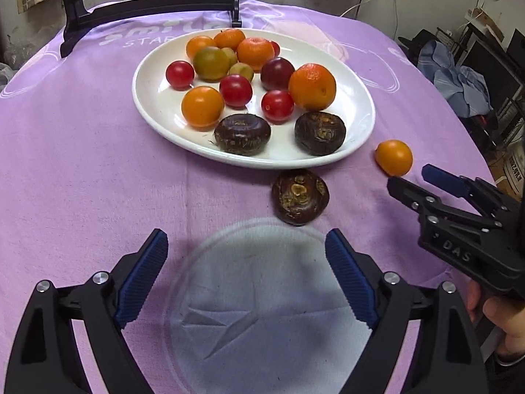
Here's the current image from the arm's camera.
### is the red cherry tomato at (276,104) over 4 centimetres wide
Reply YES or NO.
NO.

### Need depth of the red cherry tomato at (276,104) from the camera. I need it in centimetres. Answer in a sentence.
The camera sees the red cherry tomato at (276,104) at a depth of 19.0 centimetres.

### Between the pale printed circle at (260,326) and the white plate at (156,100), which is at greater depth? Answer in a sentence.
For the pale printed circle at (260,326) versus the white plate at (156,100), the deeper object is the white plate.

